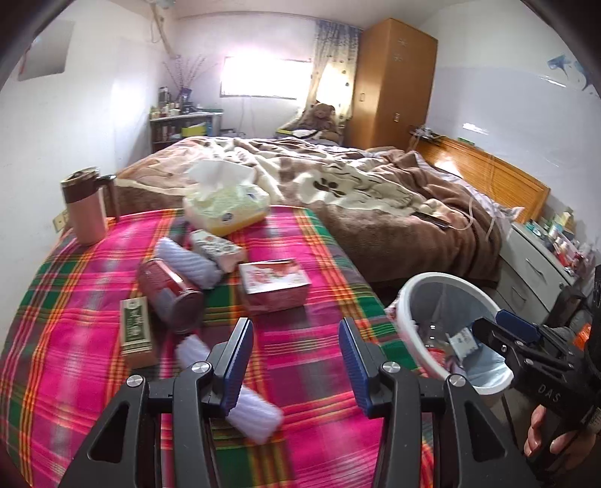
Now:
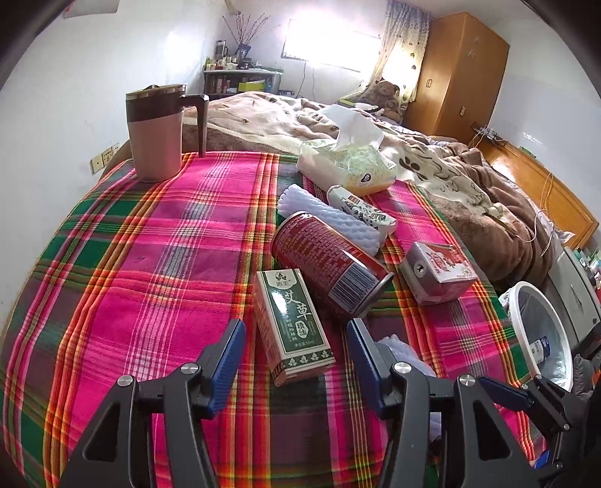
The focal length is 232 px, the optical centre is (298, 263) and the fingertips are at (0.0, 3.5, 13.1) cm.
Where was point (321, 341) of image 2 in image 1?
[145, 337]
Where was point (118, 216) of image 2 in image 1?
[65, 273]
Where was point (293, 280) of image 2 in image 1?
[139, 303]
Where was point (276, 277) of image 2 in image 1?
[130, 303]
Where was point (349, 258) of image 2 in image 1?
[164, 286]
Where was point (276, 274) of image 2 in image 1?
[131, 301]
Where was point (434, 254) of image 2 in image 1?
[256, 271]
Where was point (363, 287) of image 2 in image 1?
[167, 303]
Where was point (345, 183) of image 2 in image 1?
[209, 225]
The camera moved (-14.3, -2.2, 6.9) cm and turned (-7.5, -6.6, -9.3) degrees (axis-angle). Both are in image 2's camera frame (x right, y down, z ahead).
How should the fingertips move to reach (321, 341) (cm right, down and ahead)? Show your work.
Match in image 1: (145, 337)
Lens distortion: too large to triangulate
Depth by eye: about 12.6 cm
Right of the camera: about 1.3 cm
Down from the camera: about 4.4 cm
Offset = (right, down, depth) - fingertips = (1.3, 4.4, 12.6) - (0.0, 3.5, 13.1) = (1.3, 0.9, -0.5) cm
Would the fingertips close on that exact spot? yes
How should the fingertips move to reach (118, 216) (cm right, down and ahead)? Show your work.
Match in image 1: (65, 273)
Lens distortion: too large to triangulate
Depth by eye: about 20.3 cm
Right of the camera: about -20.8 cm
Down from the camera: about -5.5 cm
Offset = (right, down, depth) - fingertips = (-20.8, -5.5, 20.3) - (0.0, 3.5, 13.1) = (-20.8, -9.0, 7.2) cm
Would the fingertips close on that exact spot? no
